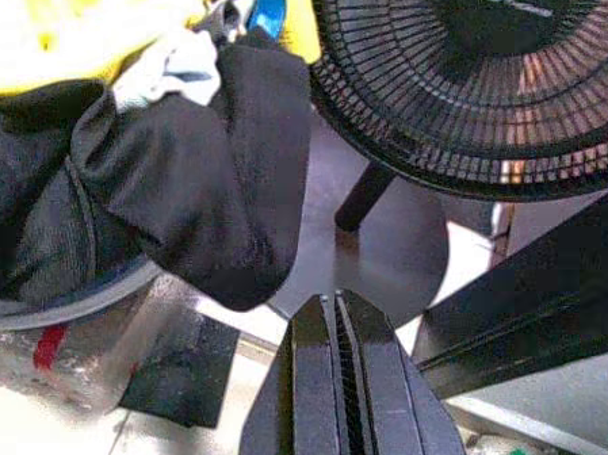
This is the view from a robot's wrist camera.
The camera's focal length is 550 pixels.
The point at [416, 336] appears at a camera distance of 80.2 centimetres.
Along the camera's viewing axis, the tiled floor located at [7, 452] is 61.6 centimetres out.
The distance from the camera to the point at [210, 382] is 71.6 centimetres.
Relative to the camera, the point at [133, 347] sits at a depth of 57.9 centimetres.
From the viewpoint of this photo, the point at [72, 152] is 17.9 centimetres away.
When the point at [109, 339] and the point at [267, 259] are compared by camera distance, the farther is the point at [109, 339].
